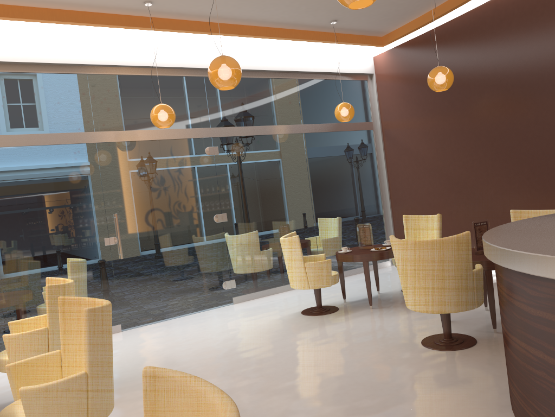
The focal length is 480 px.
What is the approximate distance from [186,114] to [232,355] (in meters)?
3.66

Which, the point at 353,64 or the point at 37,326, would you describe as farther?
the point at 353,64

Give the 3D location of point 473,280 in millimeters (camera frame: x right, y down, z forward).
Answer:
(1648, 603, 4033)

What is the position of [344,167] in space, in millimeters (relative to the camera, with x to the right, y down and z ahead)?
(1164, -712, 8358)

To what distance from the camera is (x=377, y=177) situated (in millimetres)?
8740

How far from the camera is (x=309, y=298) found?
6892 millimetres

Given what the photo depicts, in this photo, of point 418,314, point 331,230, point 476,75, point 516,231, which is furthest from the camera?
point 331,230

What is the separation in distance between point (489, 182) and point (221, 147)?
155 inches

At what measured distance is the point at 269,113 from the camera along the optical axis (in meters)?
7.64

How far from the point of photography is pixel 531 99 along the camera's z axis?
6174mm

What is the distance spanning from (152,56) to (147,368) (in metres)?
5.91

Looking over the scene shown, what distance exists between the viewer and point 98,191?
6.27m

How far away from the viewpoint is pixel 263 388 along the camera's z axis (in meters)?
3.82

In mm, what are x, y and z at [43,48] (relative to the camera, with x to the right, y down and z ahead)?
(-2892, -1976, 5930)

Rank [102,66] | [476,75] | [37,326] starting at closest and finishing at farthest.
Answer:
1. [37,326]
2. [102,66]
3. [476,75]

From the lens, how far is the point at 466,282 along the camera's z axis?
400 cm

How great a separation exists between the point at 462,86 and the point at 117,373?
19.8 ft

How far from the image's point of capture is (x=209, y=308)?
6.97 metres

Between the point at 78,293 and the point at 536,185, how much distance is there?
6.05 meters

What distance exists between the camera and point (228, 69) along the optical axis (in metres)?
4.10

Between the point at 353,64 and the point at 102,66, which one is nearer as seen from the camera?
the point at 102,66

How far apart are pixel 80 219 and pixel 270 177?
2.88 metres

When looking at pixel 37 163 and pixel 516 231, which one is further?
pixel 37 163
